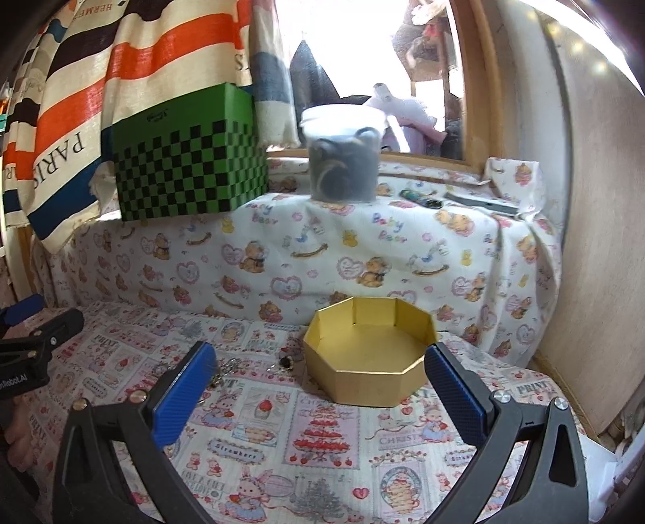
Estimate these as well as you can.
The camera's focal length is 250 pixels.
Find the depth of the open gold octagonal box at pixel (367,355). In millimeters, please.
238

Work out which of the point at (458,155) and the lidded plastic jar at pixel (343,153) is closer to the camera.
lidded plastic jar at pixel (343,153)

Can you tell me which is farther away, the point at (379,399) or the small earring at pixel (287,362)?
small earring at pixel (287,362)

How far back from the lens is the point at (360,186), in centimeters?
24.6

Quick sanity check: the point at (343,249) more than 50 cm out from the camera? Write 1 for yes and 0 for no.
0

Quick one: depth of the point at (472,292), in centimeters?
25.2

